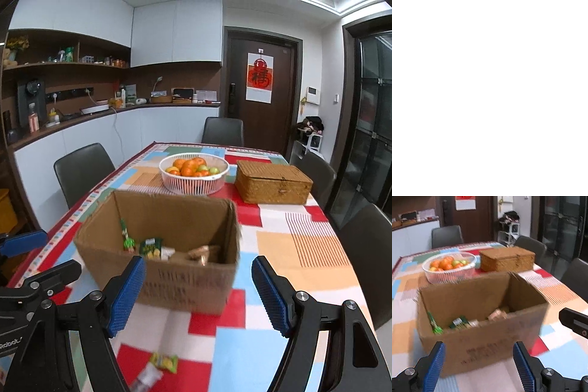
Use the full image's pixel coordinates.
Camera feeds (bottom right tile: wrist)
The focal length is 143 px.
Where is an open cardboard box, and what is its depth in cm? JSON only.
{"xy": [481, 336], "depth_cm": 22.4}
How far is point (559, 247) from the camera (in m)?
1.49
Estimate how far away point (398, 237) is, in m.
1.55
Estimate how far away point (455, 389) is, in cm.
26.6
